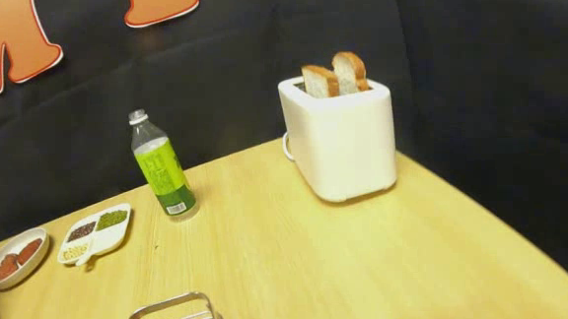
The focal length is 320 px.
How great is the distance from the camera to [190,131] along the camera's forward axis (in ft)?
2.248

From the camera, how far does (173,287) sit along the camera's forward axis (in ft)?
1.105

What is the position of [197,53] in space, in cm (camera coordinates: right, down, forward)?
(-17.6, -25.9, 62.0)

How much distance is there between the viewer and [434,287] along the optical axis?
25.3 cm

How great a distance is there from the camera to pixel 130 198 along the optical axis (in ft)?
2.008

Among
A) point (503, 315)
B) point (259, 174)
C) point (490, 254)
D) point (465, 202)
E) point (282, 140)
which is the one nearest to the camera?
point (503, 315)

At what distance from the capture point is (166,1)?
0.552 m

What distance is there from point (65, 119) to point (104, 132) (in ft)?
0.338

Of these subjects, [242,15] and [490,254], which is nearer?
[490,254]

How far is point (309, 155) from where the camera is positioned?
0.409 m

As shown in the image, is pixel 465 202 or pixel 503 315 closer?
pixel 503 315

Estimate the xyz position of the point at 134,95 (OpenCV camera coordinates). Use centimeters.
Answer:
(-31.6, -16.7, 61.7)

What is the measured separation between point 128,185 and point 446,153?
0.780 meters

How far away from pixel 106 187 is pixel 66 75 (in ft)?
1.063

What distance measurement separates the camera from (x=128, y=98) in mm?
617

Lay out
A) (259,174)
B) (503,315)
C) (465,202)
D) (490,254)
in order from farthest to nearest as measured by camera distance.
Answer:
(259,174)
(465,202)
(490,254)
(503,315)

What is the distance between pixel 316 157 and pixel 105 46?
1.713 feet

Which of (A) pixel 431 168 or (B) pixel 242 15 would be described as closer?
(B) pixel 242 15

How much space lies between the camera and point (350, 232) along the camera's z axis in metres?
0.361

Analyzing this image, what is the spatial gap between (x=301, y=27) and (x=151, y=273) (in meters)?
0.618

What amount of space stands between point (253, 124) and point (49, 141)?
489mm

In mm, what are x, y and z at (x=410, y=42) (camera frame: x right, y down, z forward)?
(309, -330, 682)

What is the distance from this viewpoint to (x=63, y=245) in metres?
0.470
